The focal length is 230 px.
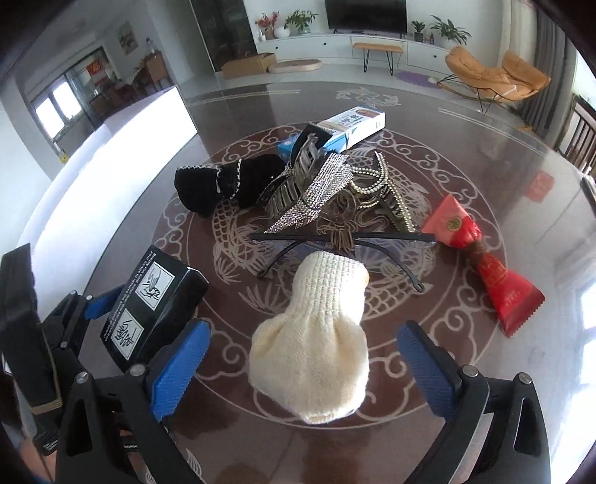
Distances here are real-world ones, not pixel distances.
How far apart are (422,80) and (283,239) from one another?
244.6 centimetres

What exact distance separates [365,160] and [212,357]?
23.6 cm

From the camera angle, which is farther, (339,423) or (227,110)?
(227,110)

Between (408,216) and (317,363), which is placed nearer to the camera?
(317,363)

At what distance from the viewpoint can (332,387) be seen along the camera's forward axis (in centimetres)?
9.2

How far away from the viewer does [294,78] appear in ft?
5.740

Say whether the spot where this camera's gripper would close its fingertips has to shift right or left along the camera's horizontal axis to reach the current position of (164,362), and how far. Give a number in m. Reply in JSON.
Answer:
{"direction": "left", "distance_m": 0.054}

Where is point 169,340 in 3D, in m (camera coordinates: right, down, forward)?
(-0.102, 0.065, 0.147)

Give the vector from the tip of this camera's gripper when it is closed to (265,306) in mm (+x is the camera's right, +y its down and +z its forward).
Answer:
(-28, 1, 33)

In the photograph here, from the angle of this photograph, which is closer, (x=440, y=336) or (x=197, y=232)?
(x=440, y=336)

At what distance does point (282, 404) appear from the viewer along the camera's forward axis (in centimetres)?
9.4

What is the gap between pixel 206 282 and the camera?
6.85 inches

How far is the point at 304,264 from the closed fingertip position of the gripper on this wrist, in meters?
0.035

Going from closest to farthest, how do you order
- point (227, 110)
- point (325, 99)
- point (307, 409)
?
point (307, 409) → point (325, 99) → point (227, 110)

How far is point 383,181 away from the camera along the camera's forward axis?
6.72 inches

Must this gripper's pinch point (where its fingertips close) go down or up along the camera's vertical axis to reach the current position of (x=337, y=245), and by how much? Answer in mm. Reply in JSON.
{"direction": "up", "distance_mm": 43}

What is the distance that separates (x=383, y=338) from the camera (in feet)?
0.457

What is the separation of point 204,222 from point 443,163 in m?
0.271

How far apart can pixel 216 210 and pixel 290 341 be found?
0.166 m

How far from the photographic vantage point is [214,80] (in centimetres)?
236.4

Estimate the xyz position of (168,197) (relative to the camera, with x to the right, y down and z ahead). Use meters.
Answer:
(-0.169, -0.074, 0.250)

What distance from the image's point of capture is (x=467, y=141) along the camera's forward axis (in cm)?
23.1

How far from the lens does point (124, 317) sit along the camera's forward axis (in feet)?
0.444

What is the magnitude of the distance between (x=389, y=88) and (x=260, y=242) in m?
0.399

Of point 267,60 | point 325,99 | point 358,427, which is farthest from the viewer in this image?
point 267,60

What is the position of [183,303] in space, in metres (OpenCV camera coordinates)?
(-0.089, 0.036, 0.154)

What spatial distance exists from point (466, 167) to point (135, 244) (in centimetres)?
40.3
